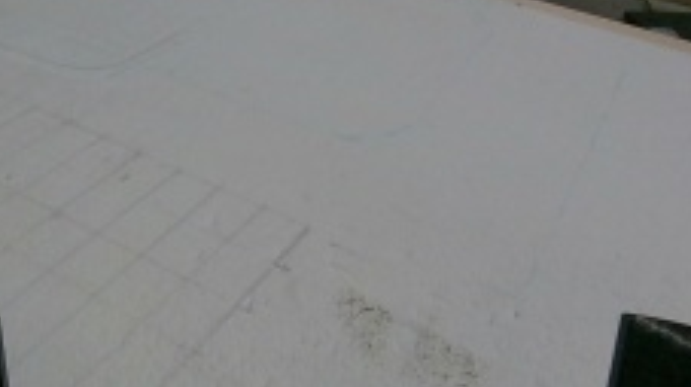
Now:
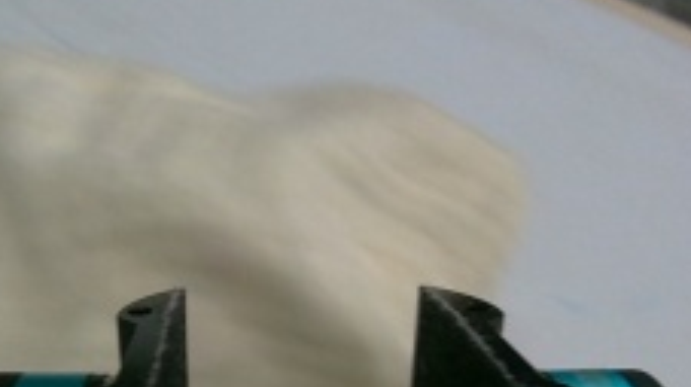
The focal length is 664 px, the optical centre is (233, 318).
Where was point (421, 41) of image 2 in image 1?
out of view
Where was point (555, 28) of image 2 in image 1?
out of view
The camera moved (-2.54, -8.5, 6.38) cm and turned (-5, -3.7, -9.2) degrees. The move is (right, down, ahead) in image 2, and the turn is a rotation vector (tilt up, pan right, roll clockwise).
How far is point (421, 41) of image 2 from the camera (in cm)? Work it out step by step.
Same point in image 1: out of view, so can't triangulate
Depth ≈ 28.0 cm
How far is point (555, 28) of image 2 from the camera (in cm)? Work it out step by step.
Same point in image 1: out of view, so can't triangulate
Depth ≈ 29.7 cm
